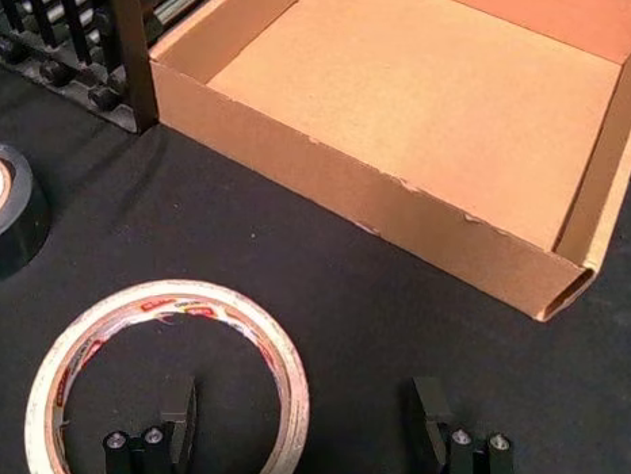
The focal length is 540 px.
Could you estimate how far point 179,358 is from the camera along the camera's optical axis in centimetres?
19.5

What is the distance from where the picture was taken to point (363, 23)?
0.32 metres

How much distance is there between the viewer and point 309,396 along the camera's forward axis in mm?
192

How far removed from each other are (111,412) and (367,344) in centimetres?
9.6

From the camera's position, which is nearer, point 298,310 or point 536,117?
point 298,310

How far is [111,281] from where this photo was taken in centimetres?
20.9

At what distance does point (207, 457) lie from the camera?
17.7 cm

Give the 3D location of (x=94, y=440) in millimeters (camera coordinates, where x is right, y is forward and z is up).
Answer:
(-75, 176, -69)

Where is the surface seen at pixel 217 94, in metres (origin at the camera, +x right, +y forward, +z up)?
(-0.041, 0.221, 0.060)

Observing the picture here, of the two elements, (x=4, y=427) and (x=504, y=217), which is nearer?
(x=4, y=427)

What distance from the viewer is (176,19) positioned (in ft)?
0.81

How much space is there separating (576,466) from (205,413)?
0.13 meters

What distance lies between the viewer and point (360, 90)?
28.7 cm

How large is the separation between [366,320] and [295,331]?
28 millimetres

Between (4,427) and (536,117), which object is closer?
(4,427)

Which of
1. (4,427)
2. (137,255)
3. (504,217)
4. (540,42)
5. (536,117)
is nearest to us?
(4,427)

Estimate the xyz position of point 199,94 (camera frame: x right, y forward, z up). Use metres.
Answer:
(-0.050, 0.227, 0.062)

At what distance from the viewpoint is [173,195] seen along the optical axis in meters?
0.23

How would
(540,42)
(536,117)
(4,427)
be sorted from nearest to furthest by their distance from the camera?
(4,427)
(536,117)
(540,42)

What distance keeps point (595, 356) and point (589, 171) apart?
0.313 ft

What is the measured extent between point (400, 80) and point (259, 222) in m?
0.12

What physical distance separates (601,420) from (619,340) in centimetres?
3.7

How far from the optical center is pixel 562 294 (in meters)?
0.20
